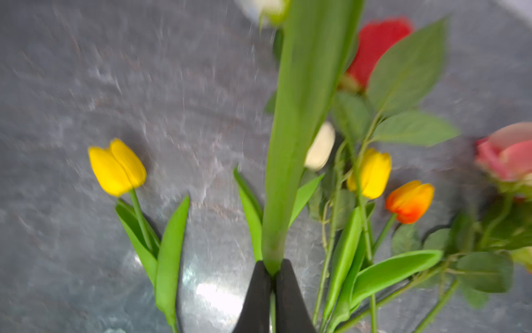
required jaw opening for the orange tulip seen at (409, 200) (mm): 41
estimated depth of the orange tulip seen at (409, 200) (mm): 185
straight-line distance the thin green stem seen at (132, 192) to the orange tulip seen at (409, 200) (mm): 266
